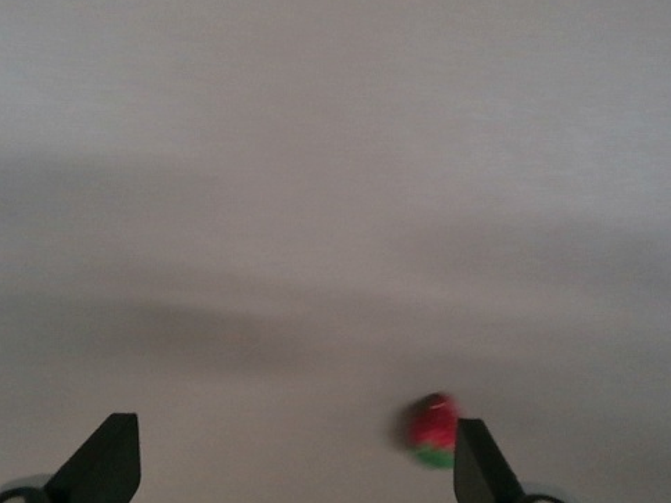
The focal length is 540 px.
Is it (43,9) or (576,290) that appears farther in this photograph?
(576,290)

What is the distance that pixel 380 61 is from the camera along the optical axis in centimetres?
26.1

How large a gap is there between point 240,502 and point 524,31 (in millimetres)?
288

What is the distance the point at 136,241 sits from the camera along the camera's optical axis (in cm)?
27.1

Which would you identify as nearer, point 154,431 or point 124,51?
point 124,51

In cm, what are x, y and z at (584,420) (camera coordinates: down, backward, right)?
(9.3, -29.6, 13.7)

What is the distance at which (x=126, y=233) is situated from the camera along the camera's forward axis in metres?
0.271

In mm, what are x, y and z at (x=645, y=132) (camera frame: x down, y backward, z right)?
(-60, -271, 157)

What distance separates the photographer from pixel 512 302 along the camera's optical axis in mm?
284

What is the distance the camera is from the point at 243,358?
0.283 meters

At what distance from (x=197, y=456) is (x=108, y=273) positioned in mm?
109

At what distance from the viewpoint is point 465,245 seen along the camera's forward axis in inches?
10.94

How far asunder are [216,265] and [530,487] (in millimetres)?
213

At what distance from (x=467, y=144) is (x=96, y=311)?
0.682ft

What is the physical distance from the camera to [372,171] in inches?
10.62

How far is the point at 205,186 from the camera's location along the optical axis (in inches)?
10.56

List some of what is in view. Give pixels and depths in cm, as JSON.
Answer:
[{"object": "berry", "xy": [434, 431], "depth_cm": 28.2}]
